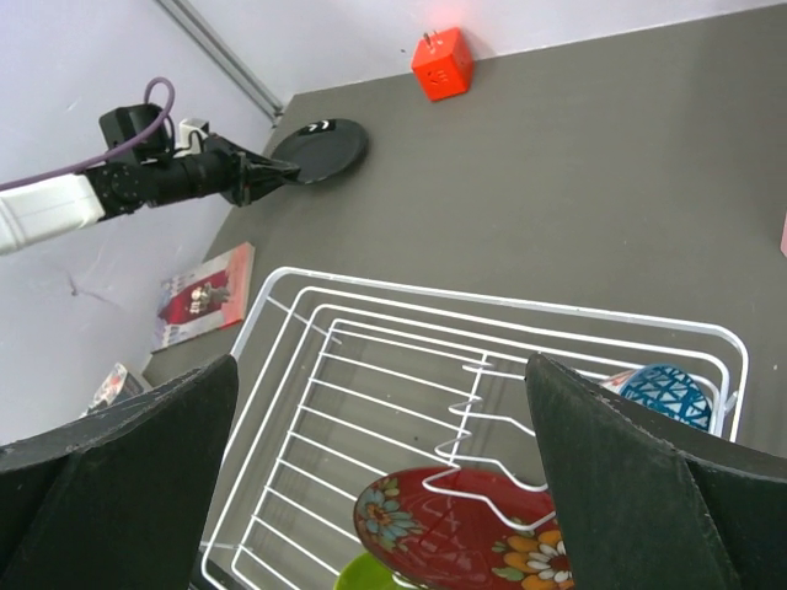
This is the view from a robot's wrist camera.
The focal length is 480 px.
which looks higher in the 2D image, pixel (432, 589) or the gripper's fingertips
The gripper's fingertips

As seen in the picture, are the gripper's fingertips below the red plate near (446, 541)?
No

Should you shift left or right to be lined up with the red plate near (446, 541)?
Right

